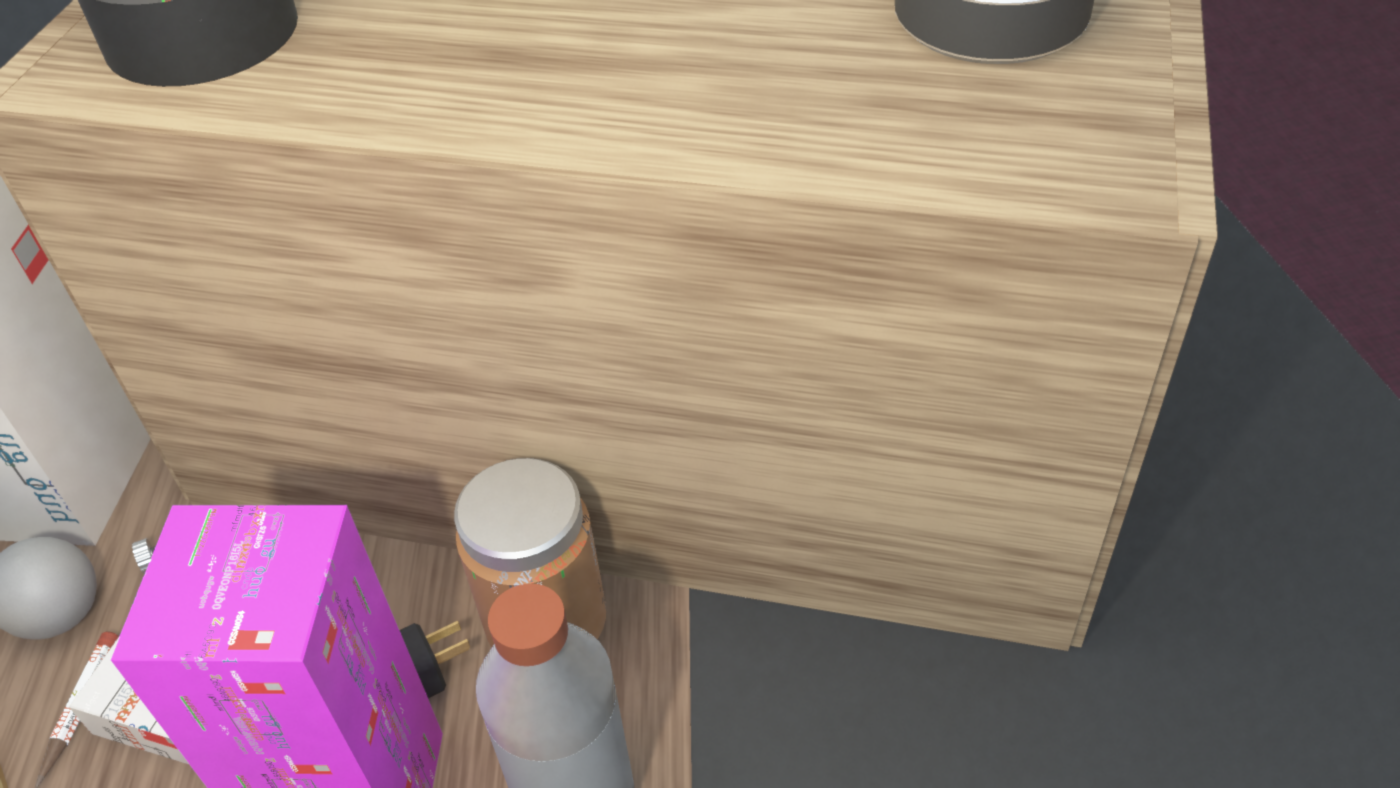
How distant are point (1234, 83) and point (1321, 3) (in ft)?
1.241

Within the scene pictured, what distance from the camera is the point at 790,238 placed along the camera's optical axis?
1.607 ft

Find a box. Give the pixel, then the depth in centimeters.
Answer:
[276,653], 45.2 centimeters

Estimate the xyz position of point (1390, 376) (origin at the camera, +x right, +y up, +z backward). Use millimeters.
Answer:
(1056, 27, -1914)

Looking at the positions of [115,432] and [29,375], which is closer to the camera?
[29,375]

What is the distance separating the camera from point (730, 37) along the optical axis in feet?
1.819

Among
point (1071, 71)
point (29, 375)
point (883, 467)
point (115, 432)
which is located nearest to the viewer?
point (1071, 71)

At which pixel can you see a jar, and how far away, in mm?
(529,539), 589 mm

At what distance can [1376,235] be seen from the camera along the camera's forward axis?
213.1 cm

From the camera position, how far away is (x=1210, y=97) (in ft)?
7.943

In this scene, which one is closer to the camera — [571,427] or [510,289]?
[510,289]

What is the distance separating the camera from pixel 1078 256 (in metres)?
0.465

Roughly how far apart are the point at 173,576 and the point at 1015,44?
39.7 cm

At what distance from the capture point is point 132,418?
76.4 cm

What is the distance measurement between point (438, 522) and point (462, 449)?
0.075 metres

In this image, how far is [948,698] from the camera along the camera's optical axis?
638 mm

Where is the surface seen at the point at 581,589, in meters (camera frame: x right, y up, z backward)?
(-0.059, -0.097, -0.624)

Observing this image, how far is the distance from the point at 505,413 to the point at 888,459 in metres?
0.187

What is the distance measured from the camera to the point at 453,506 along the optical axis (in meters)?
0.685
